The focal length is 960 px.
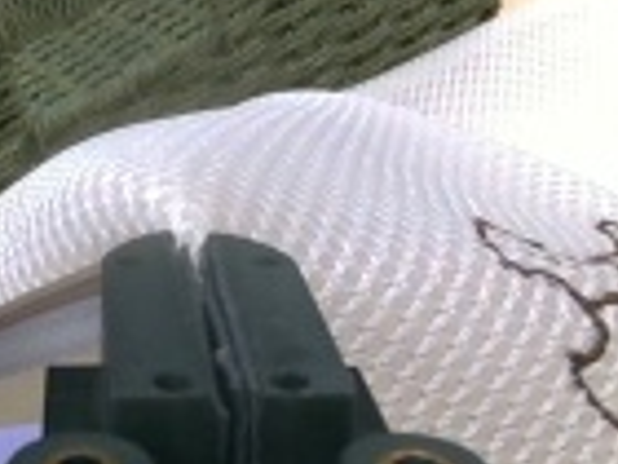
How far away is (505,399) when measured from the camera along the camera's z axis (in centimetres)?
16.9

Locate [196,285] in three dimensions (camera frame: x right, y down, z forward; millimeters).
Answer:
(-12, 6, 104)

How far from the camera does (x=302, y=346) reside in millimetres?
87

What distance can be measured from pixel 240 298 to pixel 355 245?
0.077 meters

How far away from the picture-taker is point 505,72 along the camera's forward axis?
0.414 m

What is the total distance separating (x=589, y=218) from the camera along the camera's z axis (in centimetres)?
20.6

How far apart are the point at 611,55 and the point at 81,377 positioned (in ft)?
1.190

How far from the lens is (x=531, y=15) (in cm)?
45.3

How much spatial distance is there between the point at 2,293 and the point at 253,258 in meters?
0.067

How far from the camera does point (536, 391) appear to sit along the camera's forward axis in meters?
0.173

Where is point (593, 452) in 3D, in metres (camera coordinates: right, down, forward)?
(0.046, 0.037, 0.173)

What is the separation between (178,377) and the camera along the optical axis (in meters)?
0.081

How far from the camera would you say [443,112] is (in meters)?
0.397

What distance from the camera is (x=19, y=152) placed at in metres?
0.310

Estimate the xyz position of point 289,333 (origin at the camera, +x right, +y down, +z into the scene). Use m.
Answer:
(-0.002, 0.009, 0.089)

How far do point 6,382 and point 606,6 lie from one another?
0.362 metres
